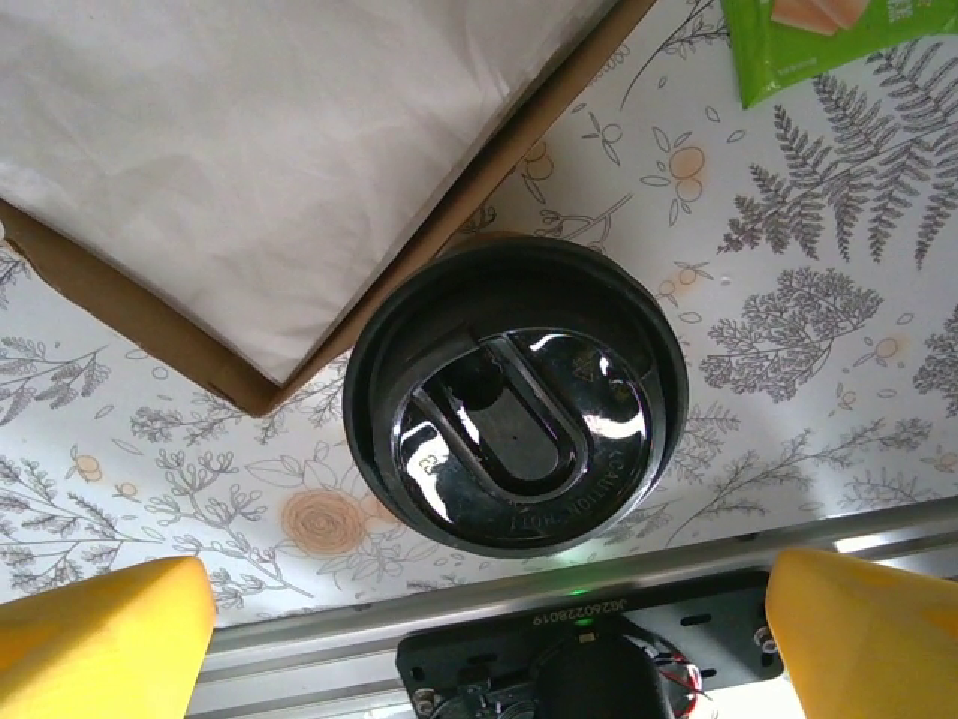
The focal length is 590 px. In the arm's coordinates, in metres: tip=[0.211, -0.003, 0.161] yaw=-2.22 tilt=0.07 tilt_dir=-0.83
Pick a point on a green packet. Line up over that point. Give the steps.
Green packet: at (824, 38)
Spot straight below the gripper: (484, 437)
Offset right in the picture ≈ 0.116 m
Offset up in the picture ≈ 0.095 m
Picture right, in the arm's axes = (cos(yaw), sin(yaw)) = (cos(-2.22), sin(-2.22)) = (-0.605, -0.797)
Picture up, in the arm's axes = (-sin(yaw), cos(yaw)) = (0.797, -0.605)
Move = offset right × picture right + offset up × picture up = 0.116 × (-0.605, -0.797) + 0.095 × (0.797, -0.605) = (0.006, -0.150) m
Target = tip + move = (0.211, -0.003) + (0.006, -0.150) = (0.217, -0.153) m
Distance to move = √(0.006² + (-0.150)²) = 0.150 m
Lined up to begin with (within 0.02 m)? 0.150 ≥ 0.02, so no
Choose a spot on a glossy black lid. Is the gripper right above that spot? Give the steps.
Glossy black lid: at (517, 412)
Spot straight below the gripper: (484, 437)
Offset right in the picture ≈ 0.007 m
Offset up in the picture ≈ 0.007 m
Picture right, in the arm's axes = (cos(yaw), sin(yaw)) = (cos(-2.22), sin(-2.22)) = (-0.605, -0.797)
Picture up, in the arm's axes = (-sin(yaw), cos(yaw)) = (0.797, -0.605)
Move = offset right × picture right + offset up × picture up = 0.007 × (-0.605, -0.797) + 0.007 × (0.797, -0.605) = (0.001, -0.010) m
Target = tip + move = (0.211, -0.003) + (0.001, -0.010) = (0.212, -0.013) m
Distance to move = √(0.001² + (-0.010)²) = 0.010 m
Lined up (within 0.02 m)? 0.010 < 0.02, so yes
